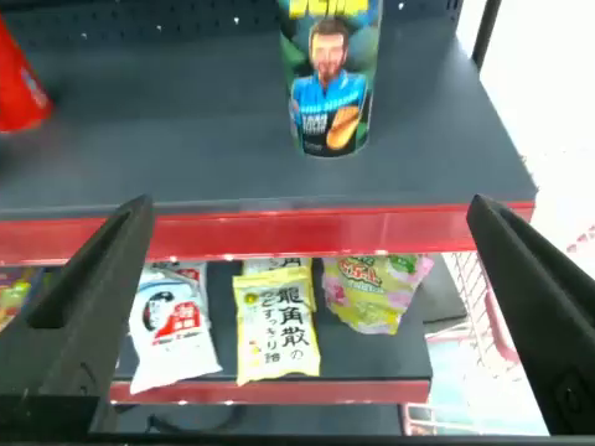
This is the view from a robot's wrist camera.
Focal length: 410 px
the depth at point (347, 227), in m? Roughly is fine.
0.33 metres
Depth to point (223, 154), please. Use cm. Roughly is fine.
37 centimetres
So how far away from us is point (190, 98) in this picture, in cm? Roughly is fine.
43 centimetres
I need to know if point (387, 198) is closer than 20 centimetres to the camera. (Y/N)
N
